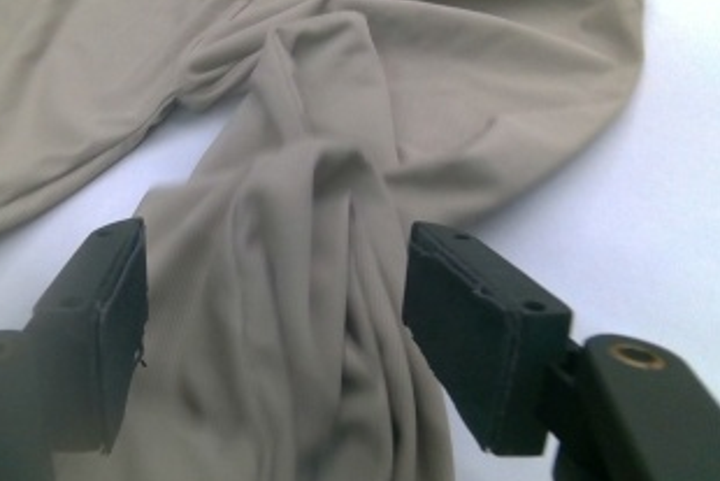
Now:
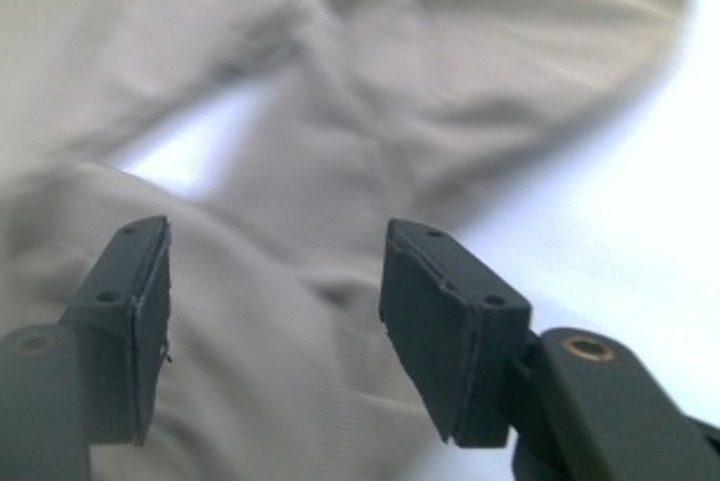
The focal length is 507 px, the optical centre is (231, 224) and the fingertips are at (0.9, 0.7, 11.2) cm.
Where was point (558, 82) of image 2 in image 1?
[531, 126]
